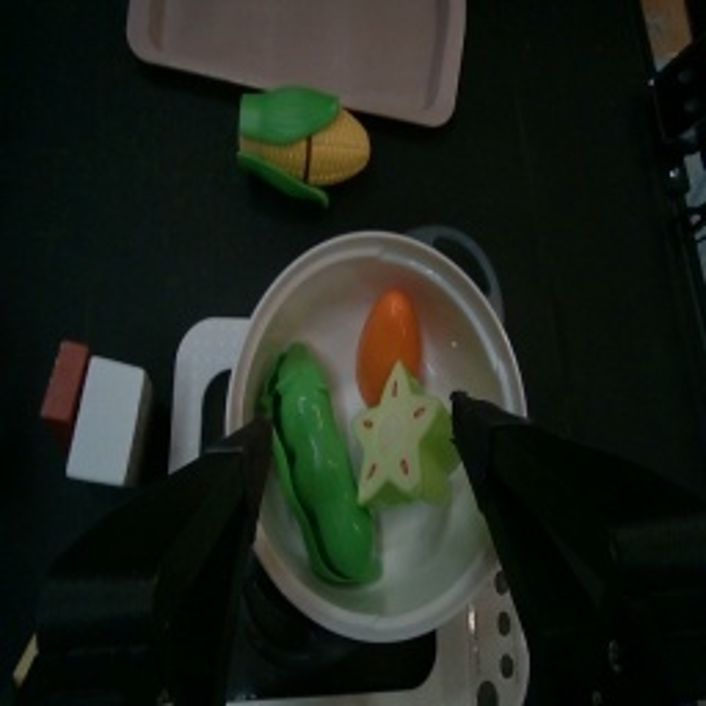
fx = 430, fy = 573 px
<question>The white toy stove at column 210, row 387 or the spot at column 155, row 23, farther from camera?</question>
<answer>the spot at column 155, row 23</answer>
<question>What depth does the camera see the spot at column 84, row 219 at (cm)?</question>
<answer>26.0 cm</answer>
<question>Tell me if the spot at column 453, row 194 is nearer to the camera than 10 cm. True or false?</question>
<answer>false</answer>
<question>The spot at column 608, row 108 or the spot at column 197, row 59, which one's closer?</question>
<answer>the spot at column 197, row 59</answer>
<question>What is the depth value of the spot at column 293, row 51 (cm)?</question>
<answer>30.9 cm</answer>
<question>Find the depth of the spot at column 646, row 255. I need it in cm.</question>
<answer>32.1 cm</answer>
